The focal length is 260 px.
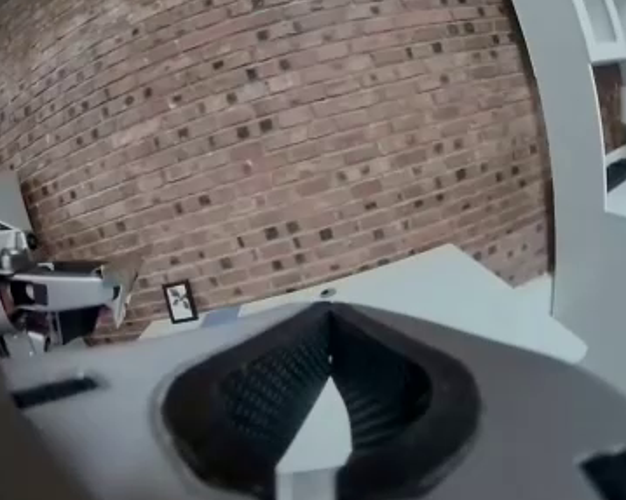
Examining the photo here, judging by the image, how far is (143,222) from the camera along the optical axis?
2.877ft

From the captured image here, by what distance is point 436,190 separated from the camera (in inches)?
33.64

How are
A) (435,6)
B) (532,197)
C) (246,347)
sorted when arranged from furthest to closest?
1. (532,197)
2. (435,6)
3. (246,347)

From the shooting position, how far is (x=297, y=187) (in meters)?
0.84

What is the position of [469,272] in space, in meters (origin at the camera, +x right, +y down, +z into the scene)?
(0.456, 0.086, 0.716)

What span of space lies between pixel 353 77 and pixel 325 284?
718mm

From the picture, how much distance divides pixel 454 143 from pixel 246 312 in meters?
0.94

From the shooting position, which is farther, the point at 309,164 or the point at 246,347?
the point at 309,164

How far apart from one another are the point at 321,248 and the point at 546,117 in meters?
0.98

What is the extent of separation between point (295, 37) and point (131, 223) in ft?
2.83

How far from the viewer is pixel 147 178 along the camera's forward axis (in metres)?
0.82

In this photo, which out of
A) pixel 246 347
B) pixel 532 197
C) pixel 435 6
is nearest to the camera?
pixel 246 347

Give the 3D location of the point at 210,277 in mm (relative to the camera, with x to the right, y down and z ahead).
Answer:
(-370, 110, 960)

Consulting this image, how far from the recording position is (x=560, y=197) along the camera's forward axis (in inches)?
30.58

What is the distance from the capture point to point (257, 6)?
0.60 meters

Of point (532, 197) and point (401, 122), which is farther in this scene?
point (532, 197)

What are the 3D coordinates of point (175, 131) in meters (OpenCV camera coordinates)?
(-0.462, -0.363, 0.759)

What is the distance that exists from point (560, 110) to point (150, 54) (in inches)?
57.18

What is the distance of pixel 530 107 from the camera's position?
73.0 centimetres

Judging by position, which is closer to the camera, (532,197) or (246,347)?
(246,347)

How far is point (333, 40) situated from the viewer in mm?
654

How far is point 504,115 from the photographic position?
29.43 inches

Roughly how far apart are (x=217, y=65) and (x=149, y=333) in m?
1.00
